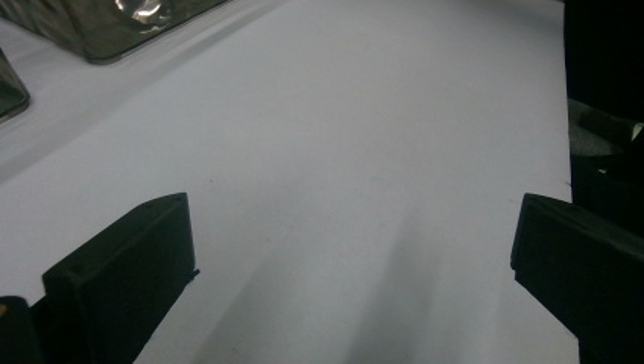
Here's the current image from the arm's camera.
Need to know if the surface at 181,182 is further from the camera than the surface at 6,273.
yes
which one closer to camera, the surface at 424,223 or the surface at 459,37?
surface at 424,223
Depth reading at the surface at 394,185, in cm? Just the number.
16.5
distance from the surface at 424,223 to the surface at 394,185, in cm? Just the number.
2.4
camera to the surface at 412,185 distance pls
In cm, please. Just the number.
16.7
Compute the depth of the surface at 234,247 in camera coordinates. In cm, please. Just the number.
13.1
